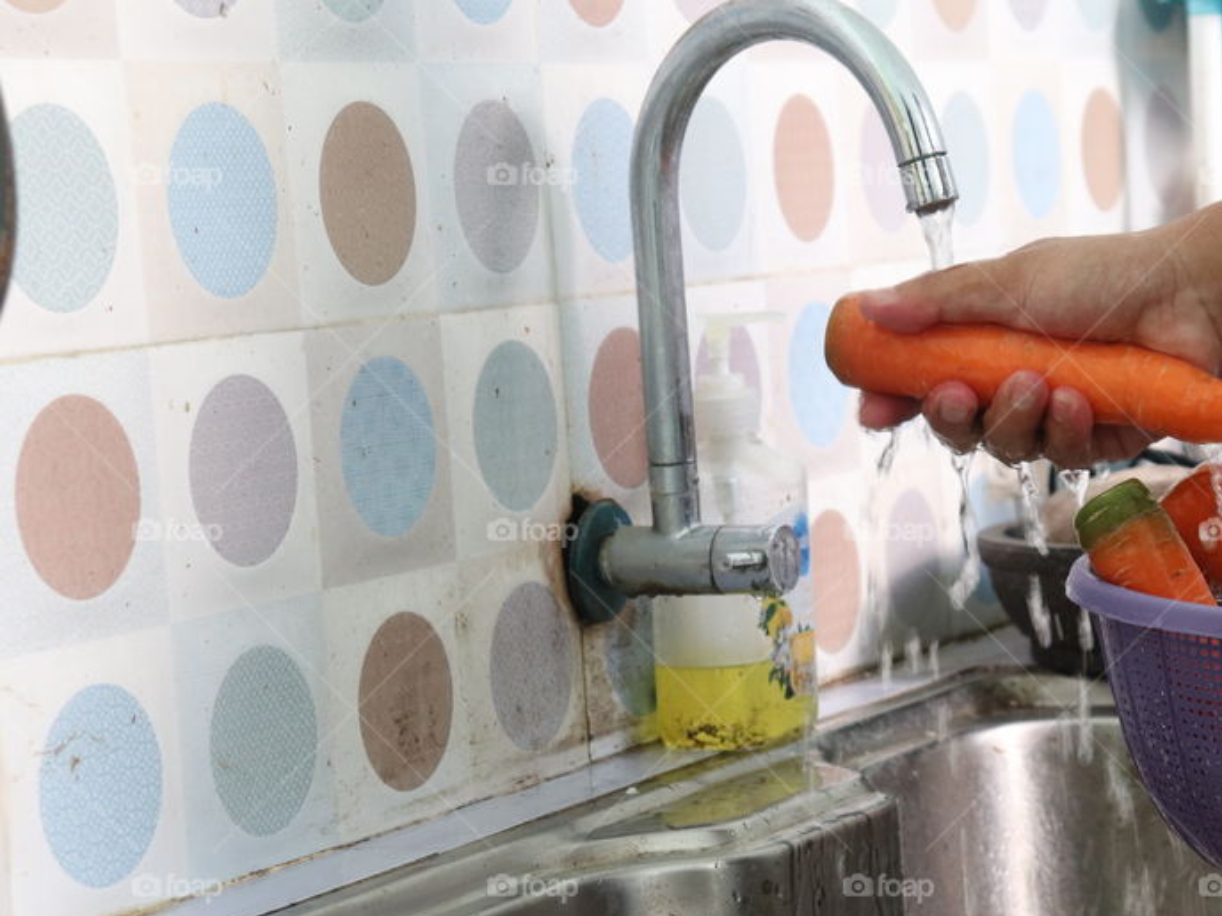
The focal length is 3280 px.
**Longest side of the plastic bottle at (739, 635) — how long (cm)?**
21

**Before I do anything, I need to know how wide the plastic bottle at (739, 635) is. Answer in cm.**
8

